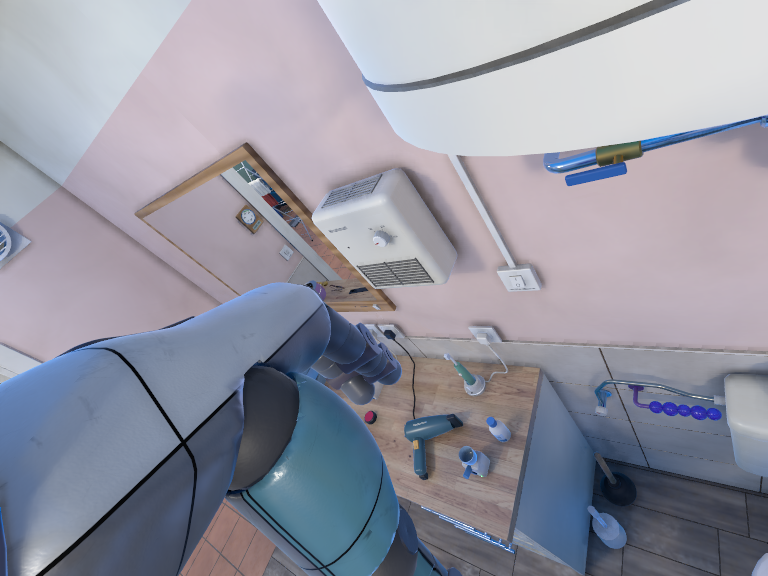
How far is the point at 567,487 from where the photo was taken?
1390 mm

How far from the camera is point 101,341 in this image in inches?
3.09

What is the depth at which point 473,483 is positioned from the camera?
3.711 ft

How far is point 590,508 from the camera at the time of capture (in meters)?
1.306

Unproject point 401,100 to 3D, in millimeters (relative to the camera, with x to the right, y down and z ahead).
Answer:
(8, -89, 175)

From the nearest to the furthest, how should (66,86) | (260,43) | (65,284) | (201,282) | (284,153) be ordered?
(260,43) → (284,153) → (66,86) → (65,284) → (201,282)

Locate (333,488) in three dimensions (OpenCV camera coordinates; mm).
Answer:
(-13, 50, 92)

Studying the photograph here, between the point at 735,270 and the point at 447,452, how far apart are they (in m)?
0.919

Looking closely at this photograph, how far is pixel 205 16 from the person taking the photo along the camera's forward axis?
679mm

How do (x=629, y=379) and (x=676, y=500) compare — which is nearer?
(x=629, y=379)

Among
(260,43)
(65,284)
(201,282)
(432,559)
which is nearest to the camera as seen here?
(432,559)

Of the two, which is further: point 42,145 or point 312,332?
point 42,145

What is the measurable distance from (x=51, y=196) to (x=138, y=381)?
2.088 m

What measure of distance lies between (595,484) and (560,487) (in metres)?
0.486

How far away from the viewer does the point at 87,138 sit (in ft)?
3.924

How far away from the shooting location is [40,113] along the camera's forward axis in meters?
1.183

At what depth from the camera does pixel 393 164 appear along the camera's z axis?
79.1 centimetres

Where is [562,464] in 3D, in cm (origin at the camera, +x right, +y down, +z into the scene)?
(65.8, 65.1, 136.1)

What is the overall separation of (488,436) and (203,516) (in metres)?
1.262

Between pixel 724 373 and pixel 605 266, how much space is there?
462 mm

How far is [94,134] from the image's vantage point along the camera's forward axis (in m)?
1.160

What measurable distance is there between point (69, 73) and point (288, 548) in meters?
1.336

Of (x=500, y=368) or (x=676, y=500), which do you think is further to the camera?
(x=676, y=500)
